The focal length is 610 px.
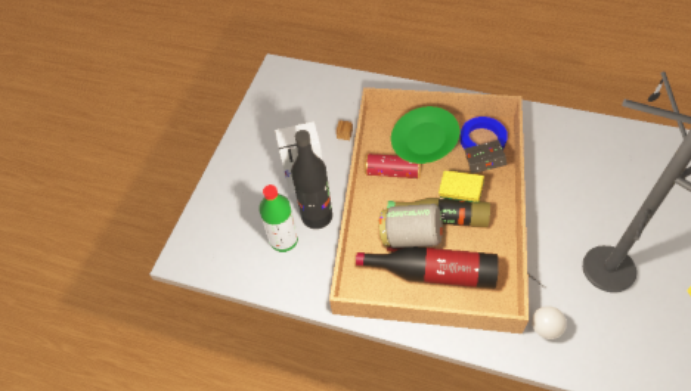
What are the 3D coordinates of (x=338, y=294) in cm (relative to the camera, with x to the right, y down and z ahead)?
(-1.4, 21.8, 133.9)

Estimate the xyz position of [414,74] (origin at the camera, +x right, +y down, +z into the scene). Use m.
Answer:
(0.289, -0.506, 2.559)

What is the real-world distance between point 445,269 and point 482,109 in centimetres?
50.3

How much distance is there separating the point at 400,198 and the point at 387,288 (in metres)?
0.240

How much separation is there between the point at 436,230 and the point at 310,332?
82.9cm

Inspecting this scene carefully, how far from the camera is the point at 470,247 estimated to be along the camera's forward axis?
1.386m

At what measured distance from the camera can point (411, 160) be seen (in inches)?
57.67

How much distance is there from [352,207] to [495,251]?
348mm

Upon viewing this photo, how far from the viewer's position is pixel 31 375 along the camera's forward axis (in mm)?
1923

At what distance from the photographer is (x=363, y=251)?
4.578ft

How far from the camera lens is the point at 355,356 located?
74.70 inches

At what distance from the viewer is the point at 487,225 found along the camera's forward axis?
1375 millimetres

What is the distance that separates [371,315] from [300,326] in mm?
722

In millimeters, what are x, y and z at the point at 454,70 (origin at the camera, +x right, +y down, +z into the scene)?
(456, -524, 2560)

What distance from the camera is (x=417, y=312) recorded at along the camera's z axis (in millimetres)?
1245

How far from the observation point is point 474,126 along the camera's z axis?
156.1 centimetres

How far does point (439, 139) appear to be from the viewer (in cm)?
148.9
